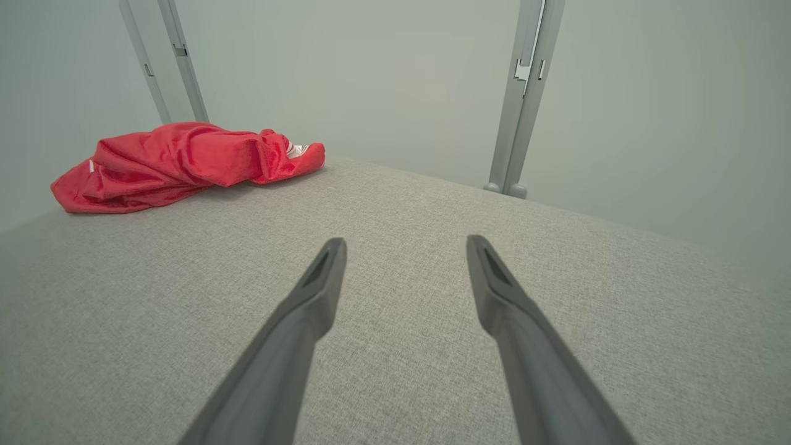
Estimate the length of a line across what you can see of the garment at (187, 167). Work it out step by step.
Real size ≈ 9.8 cm
Edge pixels: (177, 122), (193, 194)
Size in pixels = √((193 − 177)² + (194 − 122)²) = 74 px
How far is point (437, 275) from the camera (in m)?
0.256
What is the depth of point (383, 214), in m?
0.335
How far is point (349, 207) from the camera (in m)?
0.349
